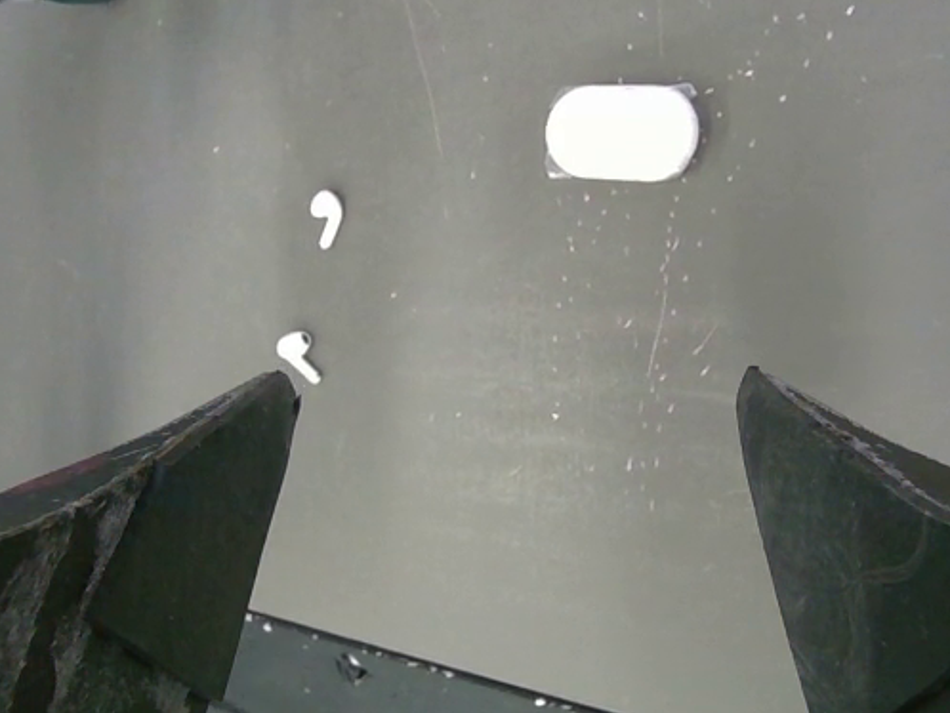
**How close are the fingertips to the white earbud at pixel <294, 346>, distance-wise?**
30.5 cm.

